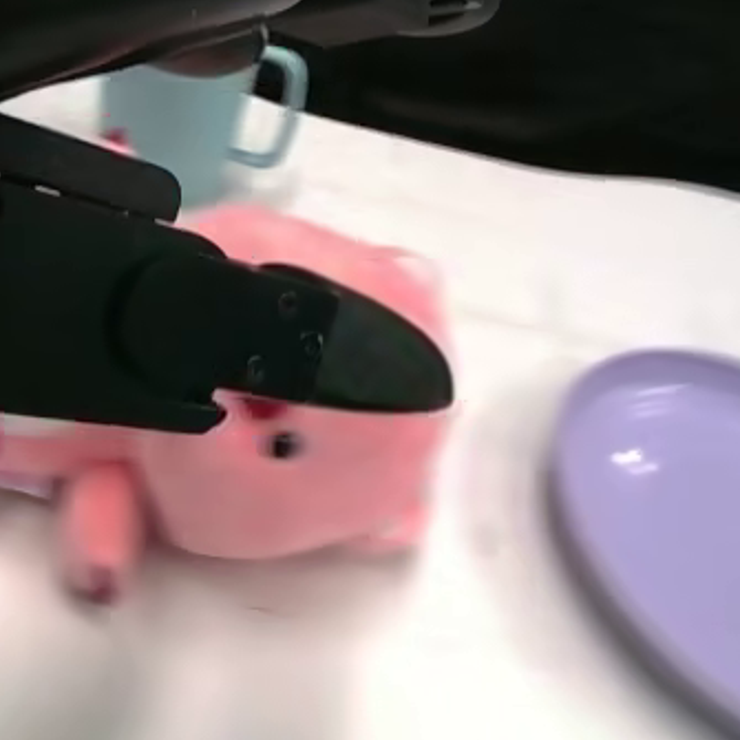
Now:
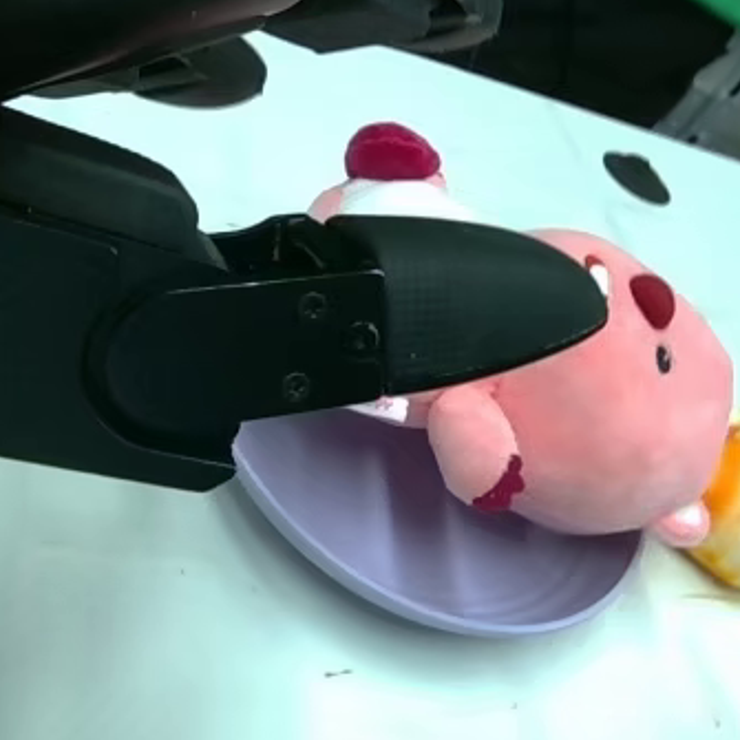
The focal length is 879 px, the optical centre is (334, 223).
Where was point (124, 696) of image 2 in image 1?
out of view
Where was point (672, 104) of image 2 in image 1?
out of view
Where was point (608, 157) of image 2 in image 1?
out of view
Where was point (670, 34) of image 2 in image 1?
out of view
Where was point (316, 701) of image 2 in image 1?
out of view
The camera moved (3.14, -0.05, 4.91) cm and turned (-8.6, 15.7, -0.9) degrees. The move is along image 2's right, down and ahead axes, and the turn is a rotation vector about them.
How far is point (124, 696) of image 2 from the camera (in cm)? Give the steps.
In image 1: out of view, so can't triangulate
Estimated depth ≈ 25.3 cm
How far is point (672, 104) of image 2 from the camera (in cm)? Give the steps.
In image 1: out of view, so can't triangulate
Estimated depth ≈ 104.5 cm
